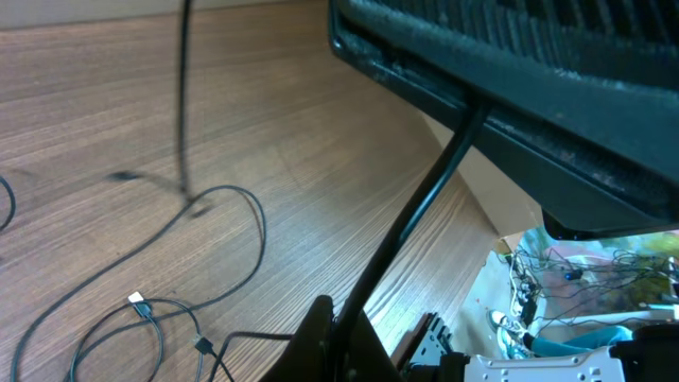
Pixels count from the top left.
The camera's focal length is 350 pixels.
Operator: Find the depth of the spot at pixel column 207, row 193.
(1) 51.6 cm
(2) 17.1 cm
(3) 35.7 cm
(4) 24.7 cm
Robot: 1
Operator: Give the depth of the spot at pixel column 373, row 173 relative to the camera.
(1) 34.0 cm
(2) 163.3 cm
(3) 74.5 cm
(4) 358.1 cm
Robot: 3
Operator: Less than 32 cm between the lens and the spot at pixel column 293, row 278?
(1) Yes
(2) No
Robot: 2
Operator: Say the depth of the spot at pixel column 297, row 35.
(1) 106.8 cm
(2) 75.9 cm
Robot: 2
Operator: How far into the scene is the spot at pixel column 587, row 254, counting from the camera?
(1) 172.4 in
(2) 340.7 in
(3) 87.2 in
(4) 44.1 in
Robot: 3
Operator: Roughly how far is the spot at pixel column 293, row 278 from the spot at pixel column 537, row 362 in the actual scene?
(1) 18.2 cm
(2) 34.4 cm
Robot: 2
